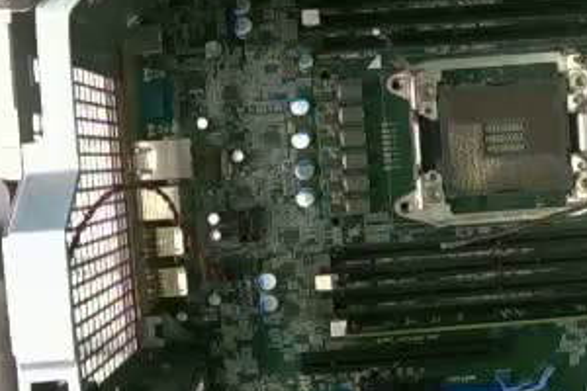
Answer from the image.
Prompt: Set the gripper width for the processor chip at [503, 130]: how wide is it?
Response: ~5.9cm

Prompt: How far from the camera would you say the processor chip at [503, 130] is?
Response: ~35.0cm

